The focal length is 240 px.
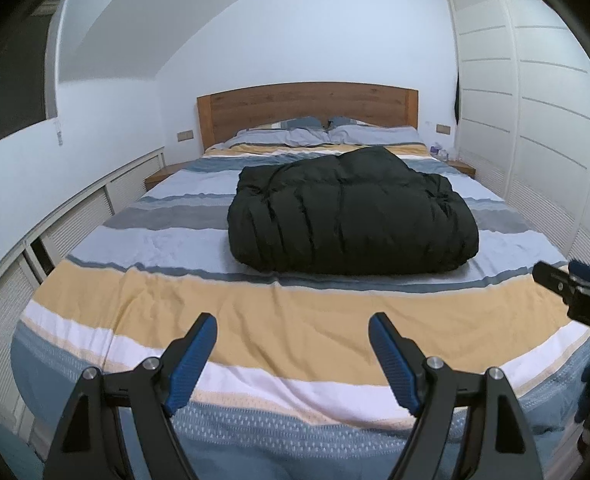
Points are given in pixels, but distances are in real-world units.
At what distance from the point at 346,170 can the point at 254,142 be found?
4.240 feet

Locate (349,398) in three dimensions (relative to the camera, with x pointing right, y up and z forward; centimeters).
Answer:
(6.4, -18.3, 22.4)

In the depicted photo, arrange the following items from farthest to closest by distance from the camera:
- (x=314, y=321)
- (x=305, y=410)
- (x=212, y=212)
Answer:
(x=212, y=212)
(x=314, y=321)
(x=305, y=410)

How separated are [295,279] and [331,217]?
0.125m

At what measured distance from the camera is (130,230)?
61.3 cm

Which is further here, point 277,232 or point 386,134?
point 386,134

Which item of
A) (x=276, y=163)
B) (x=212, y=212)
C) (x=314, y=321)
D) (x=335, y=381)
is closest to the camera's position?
(x=335, y=381)

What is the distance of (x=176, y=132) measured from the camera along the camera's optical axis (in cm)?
182.2

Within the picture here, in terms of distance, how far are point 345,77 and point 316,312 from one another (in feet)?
6.134

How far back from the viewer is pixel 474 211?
626 millimetres

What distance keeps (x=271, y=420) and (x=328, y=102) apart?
1.952 meters

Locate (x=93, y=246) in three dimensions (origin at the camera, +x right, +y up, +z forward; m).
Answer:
(-0.618, -0.012, 0.530)

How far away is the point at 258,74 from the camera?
5.025 feet

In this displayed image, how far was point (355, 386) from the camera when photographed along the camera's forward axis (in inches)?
9.39

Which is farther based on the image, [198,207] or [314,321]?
[198,207]

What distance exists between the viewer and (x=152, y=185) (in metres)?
1.696

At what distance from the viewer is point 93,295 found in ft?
1.195

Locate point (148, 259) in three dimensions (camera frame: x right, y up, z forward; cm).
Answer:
(-35.1, -4.4, 48.7)

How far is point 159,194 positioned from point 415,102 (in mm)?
1975

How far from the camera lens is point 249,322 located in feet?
1.101

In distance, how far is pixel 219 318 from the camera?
0.342 m

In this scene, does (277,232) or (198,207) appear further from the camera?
(198,207)

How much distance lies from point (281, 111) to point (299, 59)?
0.474 m
